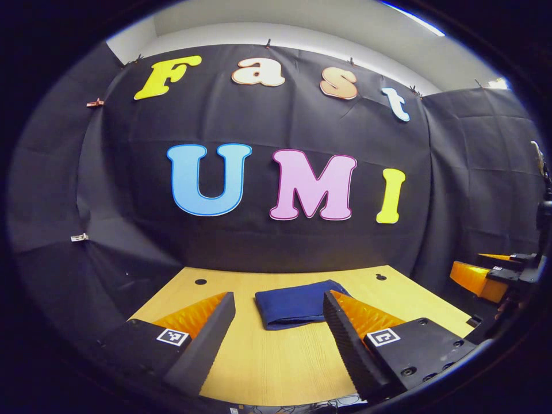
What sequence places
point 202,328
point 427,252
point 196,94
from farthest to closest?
point 427,252
point 196,94
point 202,328

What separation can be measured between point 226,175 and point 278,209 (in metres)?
0.252

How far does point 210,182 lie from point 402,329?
2.320 ft

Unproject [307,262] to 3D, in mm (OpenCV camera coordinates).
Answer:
(147, 292, 808)

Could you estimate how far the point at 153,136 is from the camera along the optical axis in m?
0.591

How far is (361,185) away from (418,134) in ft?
2.034

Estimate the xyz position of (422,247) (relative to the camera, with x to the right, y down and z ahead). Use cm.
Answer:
(94.4, 29.1, 87.9)

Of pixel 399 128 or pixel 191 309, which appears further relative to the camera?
pixel 399 128

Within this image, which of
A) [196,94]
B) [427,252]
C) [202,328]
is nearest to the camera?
[202,328]

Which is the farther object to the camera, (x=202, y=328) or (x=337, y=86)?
(x=337, y=86)

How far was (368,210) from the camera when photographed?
78.9cm

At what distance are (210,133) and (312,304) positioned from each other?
0.821 meters

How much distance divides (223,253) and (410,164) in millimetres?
1092

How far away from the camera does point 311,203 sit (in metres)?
0.734

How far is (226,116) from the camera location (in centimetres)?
64.6

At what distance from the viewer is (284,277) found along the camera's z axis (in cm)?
79.0

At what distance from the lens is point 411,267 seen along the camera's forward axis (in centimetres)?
91.3

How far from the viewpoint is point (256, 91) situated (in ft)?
2.147

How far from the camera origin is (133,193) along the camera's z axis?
0.615 m

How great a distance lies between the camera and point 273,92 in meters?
0.667

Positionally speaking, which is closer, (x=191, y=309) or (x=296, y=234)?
(x=191, y=309)

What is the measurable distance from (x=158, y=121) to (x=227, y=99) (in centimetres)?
31.8

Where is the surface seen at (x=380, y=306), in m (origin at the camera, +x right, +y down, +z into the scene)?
(0.413, 0.443, 0.539)
